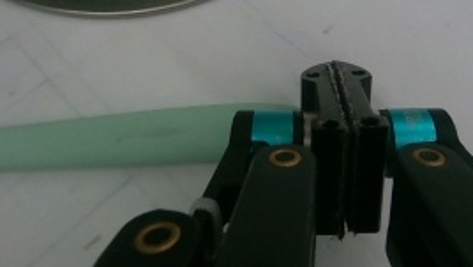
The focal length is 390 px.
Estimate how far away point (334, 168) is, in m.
0.071
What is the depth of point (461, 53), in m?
0.125
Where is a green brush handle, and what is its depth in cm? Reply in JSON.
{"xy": [85, 138], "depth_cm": 10.6}
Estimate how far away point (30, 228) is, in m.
0.096
